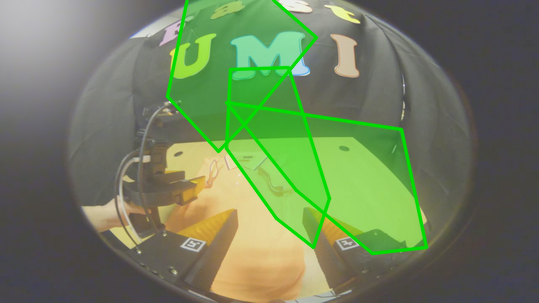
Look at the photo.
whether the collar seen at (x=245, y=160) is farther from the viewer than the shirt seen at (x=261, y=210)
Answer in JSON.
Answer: {"answer": true}
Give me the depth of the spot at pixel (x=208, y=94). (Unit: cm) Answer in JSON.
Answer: {"answer_cm": 54.4}
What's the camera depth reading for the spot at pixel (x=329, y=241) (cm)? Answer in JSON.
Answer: {"answer_cm": 7.4}
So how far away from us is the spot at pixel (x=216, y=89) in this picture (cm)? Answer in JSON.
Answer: {"answer_cm": 53.2}
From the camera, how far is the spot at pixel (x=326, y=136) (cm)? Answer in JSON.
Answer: {"answer_cm": 68.5}
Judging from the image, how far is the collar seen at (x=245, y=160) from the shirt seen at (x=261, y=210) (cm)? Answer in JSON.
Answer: {"answer_cm": 24.7}
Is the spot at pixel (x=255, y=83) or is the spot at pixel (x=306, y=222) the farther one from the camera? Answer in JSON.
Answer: {"answer": "spot at pixel (x=255, y=83)"}
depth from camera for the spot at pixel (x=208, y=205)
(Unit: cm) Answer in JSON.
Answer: {"answer_cm": 31.8}
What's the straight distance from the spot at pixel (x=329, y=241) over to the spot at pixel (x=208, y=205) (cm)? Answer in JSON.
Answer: {"answer_cm": 33.3}
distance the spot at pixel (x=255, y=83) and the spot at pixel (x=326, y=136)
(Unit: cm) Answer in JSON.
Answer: {"answer_cm": 47.8}
